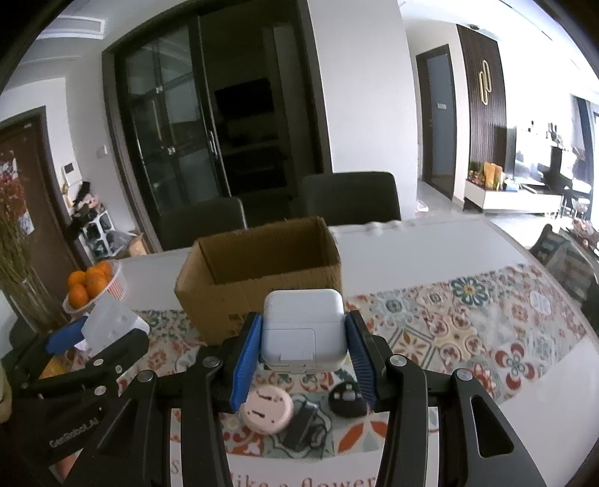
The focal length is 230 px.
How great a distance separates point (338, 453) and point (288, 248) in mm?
346

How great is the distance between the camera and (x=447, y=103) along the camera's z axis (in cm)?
240.2

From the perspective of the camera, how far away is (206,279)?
0.408m

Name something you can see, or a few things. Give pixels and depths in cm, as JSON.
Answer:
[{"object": "white square power adapter", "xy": [303, 330], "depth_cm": 10.7}, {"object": "panel", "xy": [109, 322], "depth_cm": 12.1}]

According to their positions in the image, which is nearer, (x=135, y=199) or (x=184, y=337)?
(x=184, y=337)

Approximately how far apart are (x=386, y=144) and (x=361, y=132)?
0.184m

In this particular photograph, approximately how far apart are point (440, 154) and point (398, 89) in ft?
8.285

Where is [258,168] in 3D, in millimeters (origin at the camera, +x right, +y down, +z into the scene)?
(-400, -795, 1927)

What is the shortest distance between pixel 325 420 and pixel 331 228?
52.8 centimetres

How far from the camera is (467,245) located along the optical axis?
0.518m

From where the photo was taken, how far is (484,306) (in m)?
0.349

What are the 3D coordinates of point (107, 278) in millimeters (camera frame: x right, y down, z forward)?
(-565, 58, 487)

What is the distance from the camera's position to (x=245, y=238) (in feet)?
1.326

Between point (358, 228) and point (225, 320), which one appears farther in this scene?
point (358, 228)

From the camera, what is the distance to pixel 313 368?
0.101m

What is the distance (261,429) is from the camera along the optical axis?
0.743 feet

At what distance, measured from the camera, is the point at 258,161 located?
1.843m

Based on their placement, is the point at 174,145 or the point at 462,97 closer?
the point at 174,145
